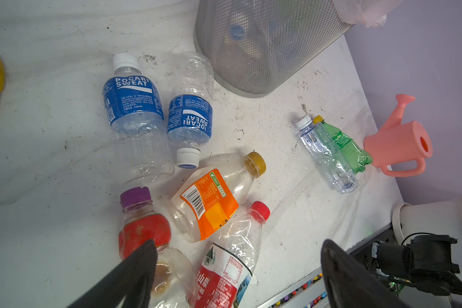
- If the photo is cropped starting at the lower edge, would the green-labelled bottle at 357,156 be removed before the red cap at 259,209?
- No
- If I'm looking into the lens and want the red cap at 259,209 moved next to the green-labelled bottle at 357,156, do I move it to my right or left?
- Left
- If your eyes travel down the frame, which of the red cap at 259,209 or the green-labelled bottle at 357,156 is the final one they meet?
- The red cap
- Switching this landscape shot to portrait by rotating it 90 degrees to the left, is the green-labelled bottle at 357,156 above or below the red cap at 259,209?
- Above
